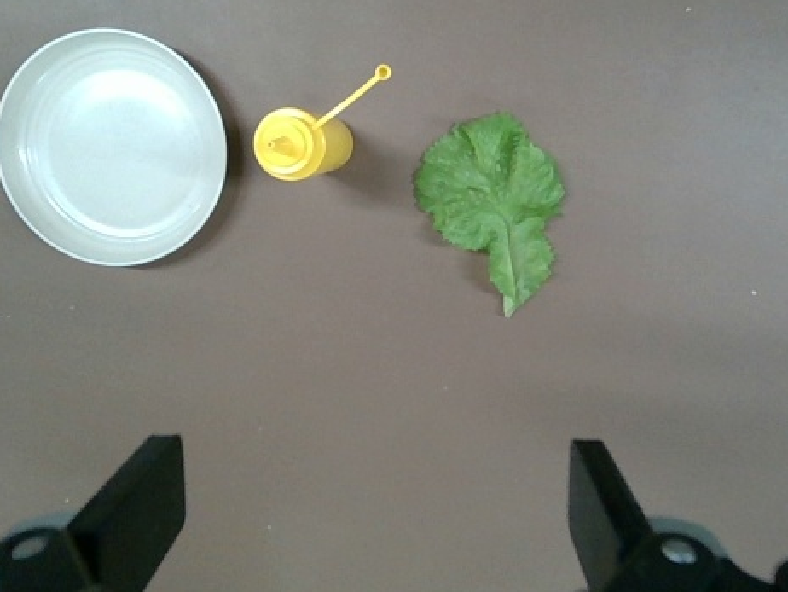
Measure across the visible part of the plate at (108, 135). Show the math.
Physical span ~ 19.8 cm
Edges: (110, 29), (110, 265)
Span in pixels = 265 - 29 = 236 px
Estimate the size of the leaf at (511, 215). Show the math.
Physical span ~ 14.2 cm
Edges: (447, 135), (552, 265)
Span in pixels = sqrt((552 - 447)**2 + (265 - 135)**2) = 167 px
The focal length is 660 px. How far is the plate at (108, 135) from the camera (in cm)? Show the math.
Depth = focal length * physical span / span in pixels = 660 * 19.8 / 236 = 55.4 cm
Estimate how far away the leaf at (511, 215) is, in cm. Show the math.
Depth = focal length * physical span / span in pixels = 660 * 14.2 / 167 = 56.1 cm
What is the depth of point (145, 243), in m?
0.570
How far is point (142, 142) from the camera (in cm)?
56.8
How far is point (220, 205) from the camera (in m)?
0.578
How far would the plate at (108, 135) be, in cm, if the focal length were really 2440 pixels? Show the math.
Depth = focal length * physical span / span in pixels = 2440 * 19.8 / 236 = 204.7 cm
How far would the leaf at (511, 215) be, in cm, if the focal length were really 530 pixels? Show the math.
Depth = focal length * physical span / span in pixels = 530 * 14.2 / 167 = 45.1 cm
